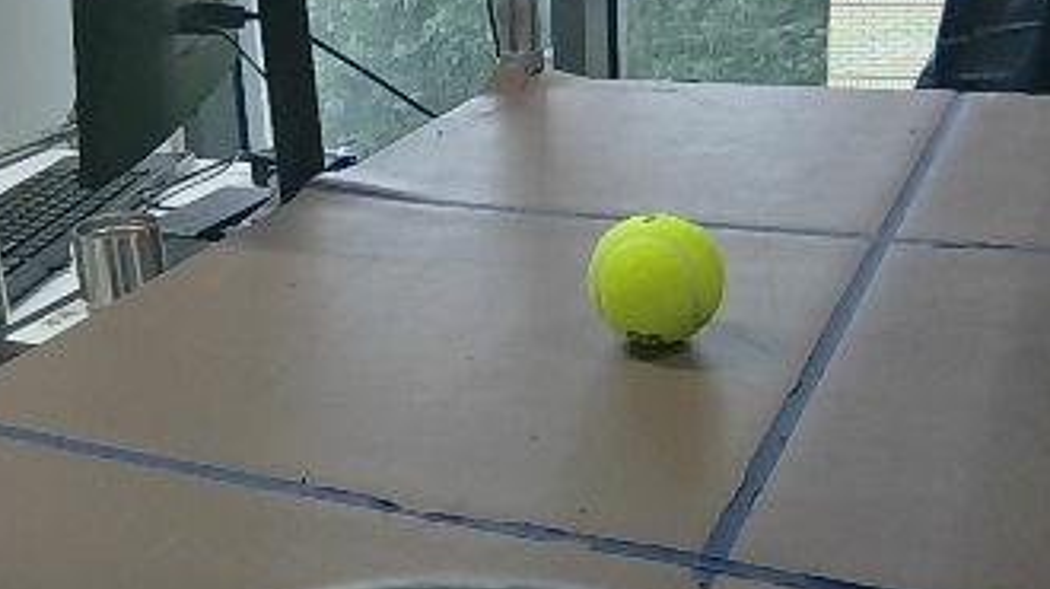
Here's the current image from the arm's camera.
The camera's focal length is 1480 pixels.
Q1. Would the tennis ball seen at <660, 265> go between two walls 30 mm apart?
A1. no

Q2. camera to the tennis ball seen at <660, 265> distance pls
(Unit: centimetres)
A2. ~73.0 cm

